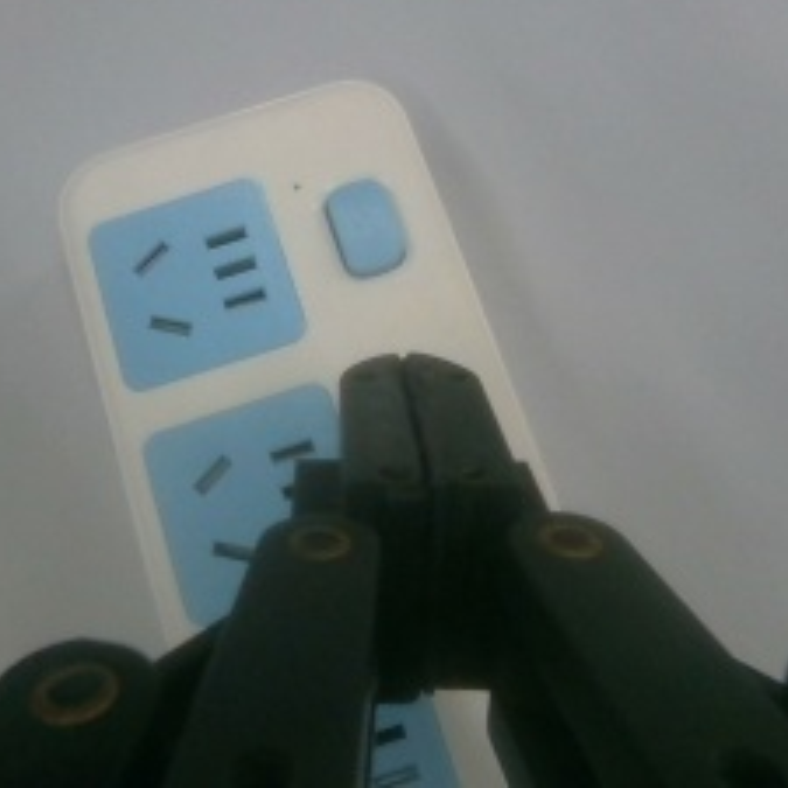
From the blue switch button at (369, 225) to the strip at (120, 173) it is forty-nine millimetres.
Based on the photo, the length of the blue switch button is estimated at nineteen millimetres.
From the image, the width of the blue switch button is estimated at thirteen millimetres.
